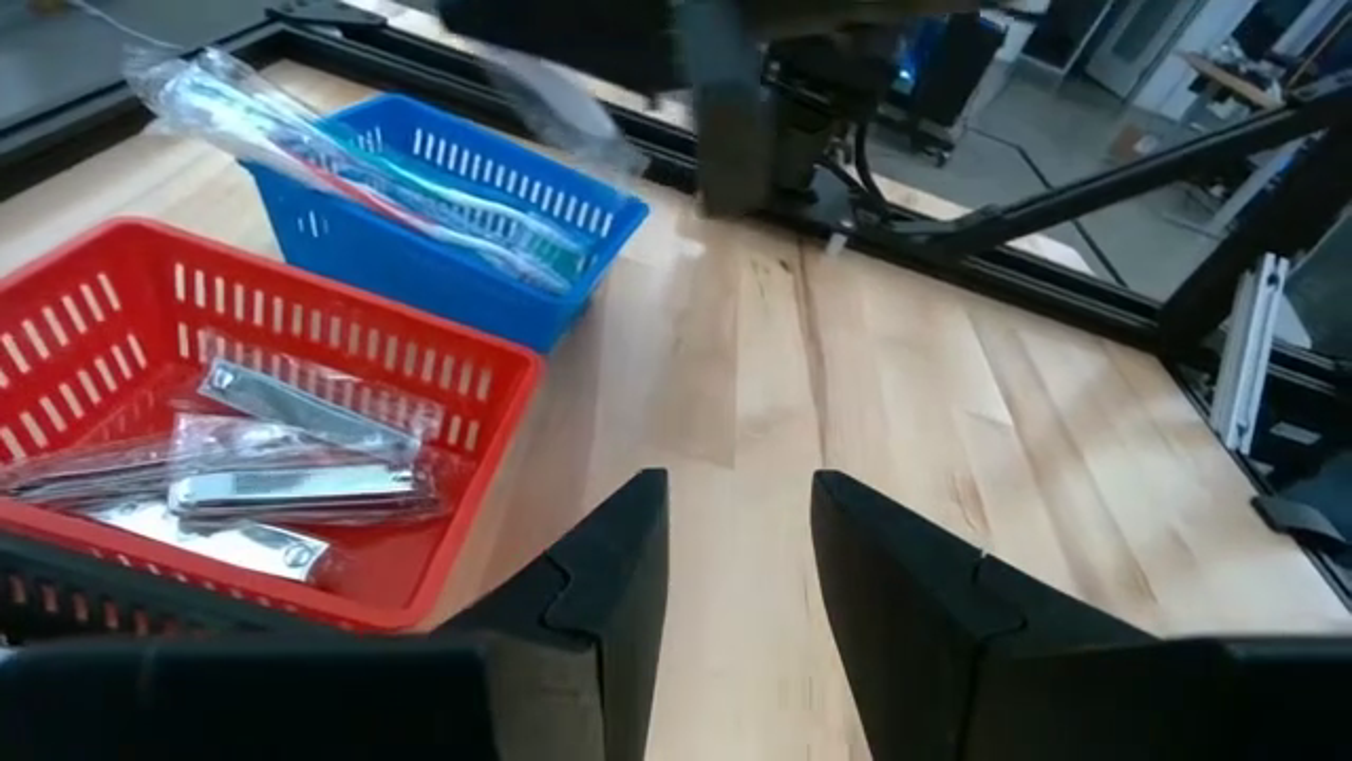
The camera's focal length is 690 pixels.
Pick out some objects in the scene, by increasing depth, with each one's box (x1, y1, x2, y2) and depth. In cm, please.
metal part in plastic bag: [0, 438, 169, 507], 20.2 cm
metal part in plastic bag: [87, 499, 330, 583], 20.5 cm
red plastic basket: [0, 220, 541, 632], 22.4 cm
metal part in plastic bag: [169, 465, 431, 522], 22.9 cm
metal part in plastic bag: [199, 359, 420, 463], 24.4 cm
blue plastic basket: [243, 95, 649, 353], 29.0 cm

